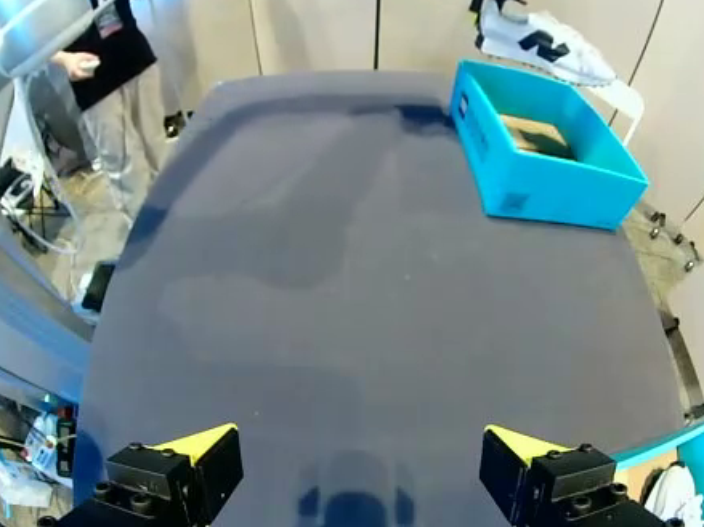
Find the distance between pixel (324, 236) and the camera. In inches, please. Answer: Around 20.2 inches
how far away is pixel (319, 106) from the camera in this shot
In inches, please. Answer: Around 29.4 inches
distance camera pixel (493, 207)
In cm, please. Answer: Around 52.2 centimetres
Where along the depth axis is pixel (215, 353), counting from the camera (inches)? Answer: Around 16.1 inches
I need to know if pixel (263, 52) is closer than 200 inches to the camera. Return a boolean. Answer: True
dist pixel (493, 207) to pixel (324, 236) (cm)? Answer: Around 27.9 centimetres
